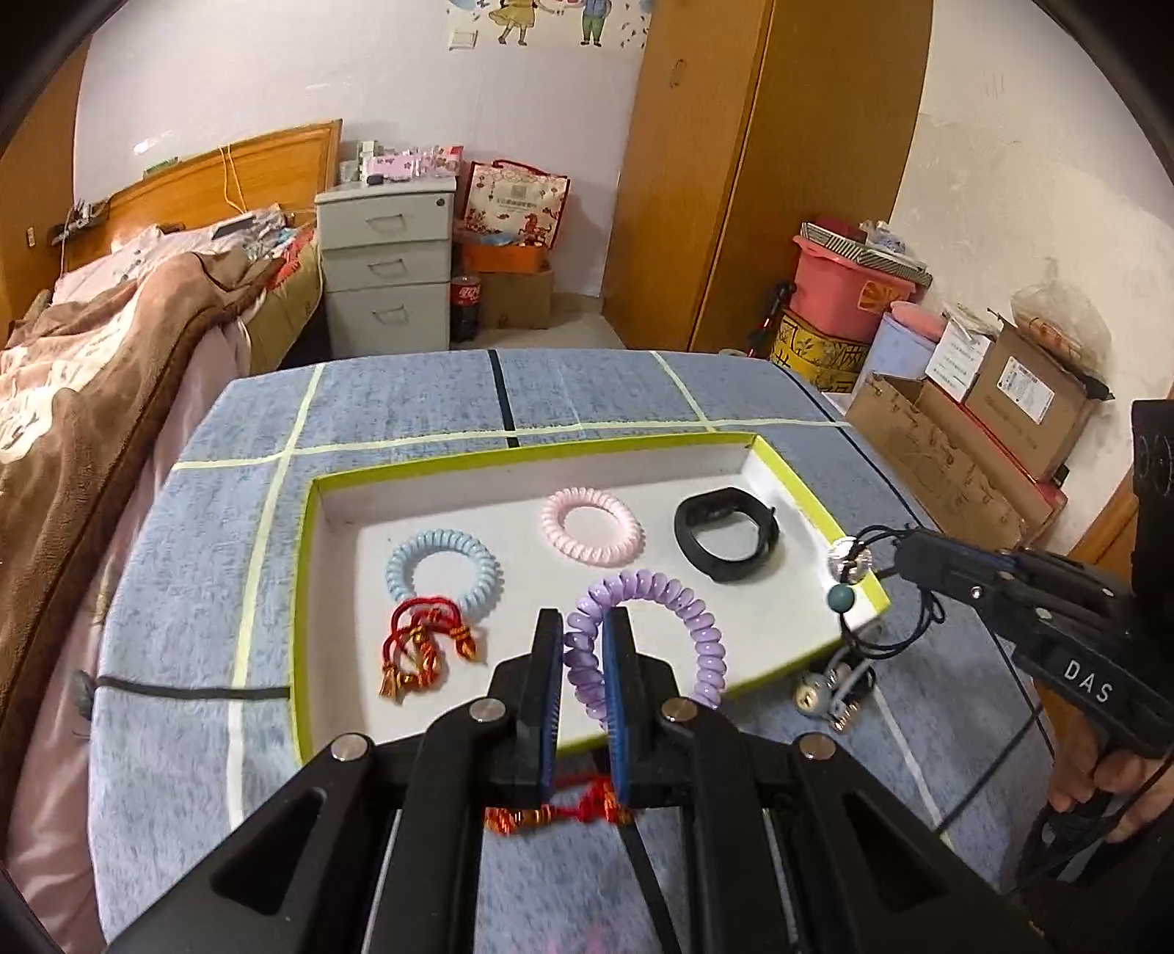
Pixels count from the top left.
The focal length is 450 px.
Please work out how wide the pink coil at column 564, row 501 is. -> around 2.2 inches
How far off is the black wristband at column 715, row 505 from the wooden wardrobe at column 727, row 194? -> around 37.4 inches
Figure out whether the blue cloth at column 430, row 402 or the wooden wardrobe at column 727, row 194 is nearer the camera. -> the blue cloth
